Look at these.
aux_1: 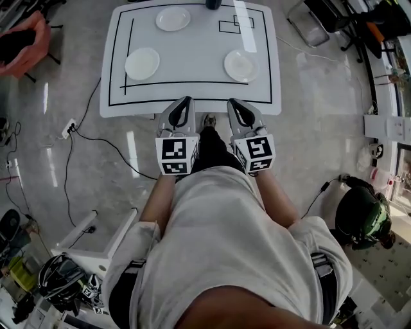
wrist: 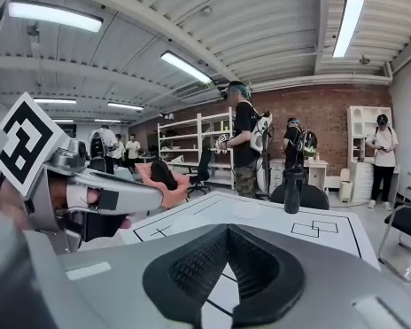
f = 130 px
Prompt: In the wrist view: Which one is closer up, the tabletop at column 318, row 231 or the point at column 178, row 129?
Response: the tabletop at column 318, row 231

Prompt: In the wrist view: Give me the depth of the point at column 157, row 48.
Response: 1.91 meters

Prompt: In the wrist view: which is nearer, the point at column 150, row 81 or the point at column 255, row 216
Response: the point at column 255, row 216

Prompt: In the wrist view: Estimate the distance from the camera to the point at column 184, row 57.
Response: 2.19 meters

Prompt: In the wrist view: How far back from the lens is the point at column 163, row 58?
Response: 1.76 meters

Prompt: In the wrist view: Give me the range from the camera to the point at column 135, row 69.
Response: 2.54 meters

